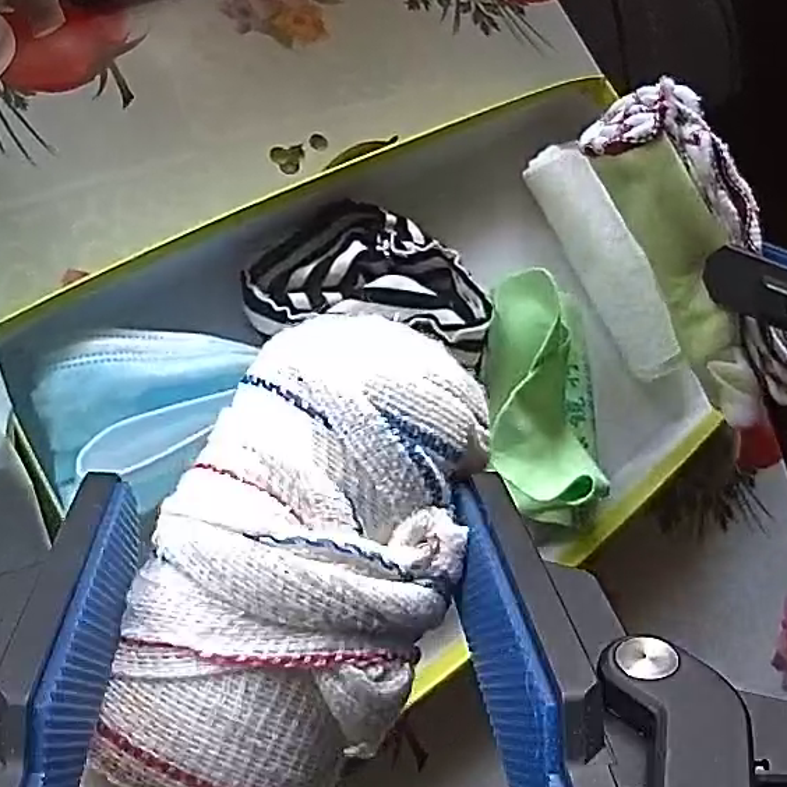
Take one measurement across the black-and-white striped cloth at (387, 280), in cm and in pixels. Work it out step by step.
Real size: about 7.7 cm
Endpoints: (255, 259), (487, 296)
Size in pixels = sqrt((487 - 255)^2 + (296 - 259)^2) = 235 px
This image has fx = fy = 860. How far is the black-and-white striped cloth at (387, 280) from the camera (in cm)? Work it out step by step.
Distance = focal length * real size / size in pixels = 860 * 7.7 / 235 = 28.2 cm
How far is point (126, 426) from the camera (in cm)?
23.1
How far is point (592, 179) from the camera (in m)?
0.319
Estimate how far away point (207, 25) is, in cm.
32.8
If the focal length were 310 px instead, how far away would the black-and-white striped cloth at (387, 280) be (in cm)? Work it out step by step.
Distance = focal length * real size / size in pixels = 310 * 7.7 / 235 = 10.2 cm
